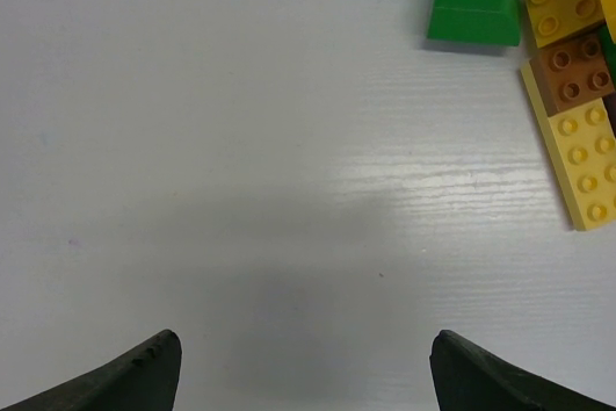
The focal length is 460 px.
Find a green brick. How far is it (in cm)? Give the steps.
Pixel: (473, 15)
Endpoints: (432, 16), (519, 16)
Apparent span = 519 - 432 = 87 px
Physical span ~ 4.2 cm
Depth = focal length * physical span / apparent span = 460 * 4.2 / 87 = 22.2 cm
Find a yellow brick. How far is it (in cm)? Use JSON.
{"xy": [579, 137], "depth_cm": 23.9}
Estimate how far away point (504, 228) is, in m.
0.260
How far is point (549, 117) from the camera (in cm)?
23.7
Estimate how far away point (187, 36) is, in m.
0.268
